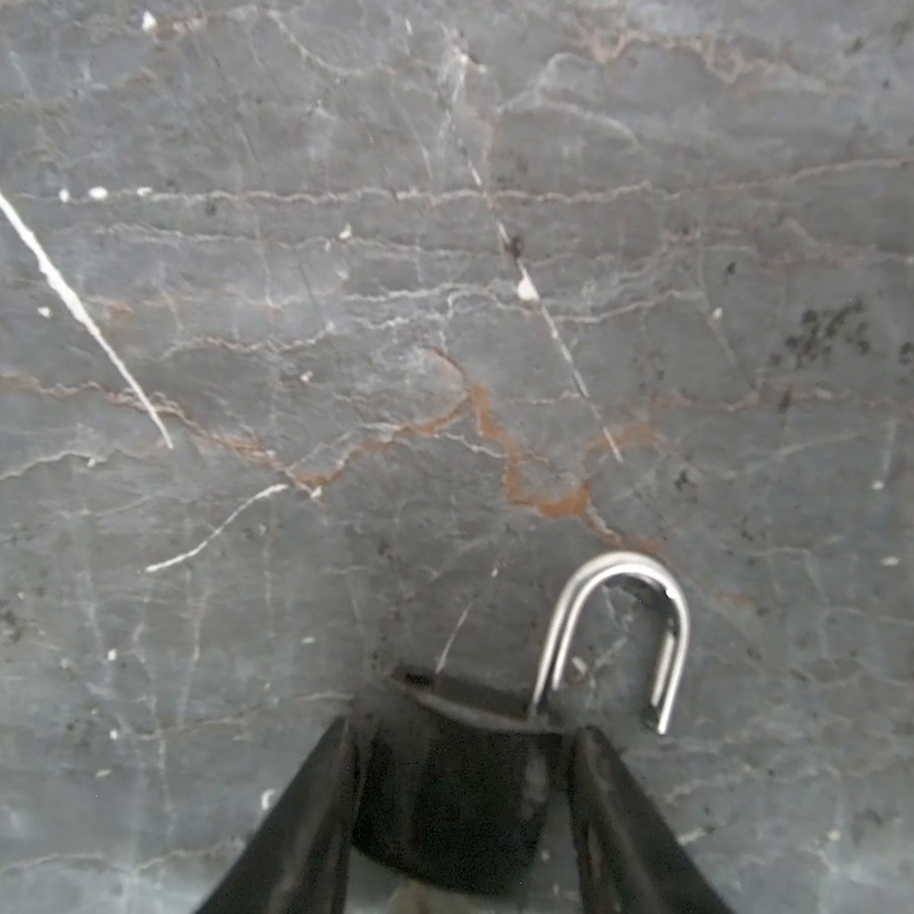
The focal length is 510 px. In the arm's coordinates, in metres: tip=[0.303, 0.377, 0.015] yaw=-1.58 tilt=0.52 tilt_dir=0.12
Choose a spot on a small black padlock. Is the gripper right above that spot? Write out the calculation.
Small black padlock: pixel (453, 816)
Spot straight below the gripper: (459, 749)
Offset right in the picture ≈ 0.000 m
Offset up in the picture ≈ -0.004 m
Picture right, in the arm's axes = (cos(yaw), sin(yaw)) = (cos(-1.58), sin(-1.58)) = (-0.009, -1.000)
Picture up, in the arm's axes = (-sin(yaw), cos(yaw)) = (1.000, -0.009)
Move = offset right × picture right + offset up × picture up = 0.000 × (-0.009, -1.000) + (-0.004) × (1.000, -0.009) = (-0.004, 0.000) m
New position = tip + move = (0.303, 0.377) + (-0.004, 0.000) = (0.299, 0.377) m
Length of the move = √((-0.004)² + 0.000²) = 0.004 m
Lined up (within 0.02 m)? 0.004 < 0.02, so yes
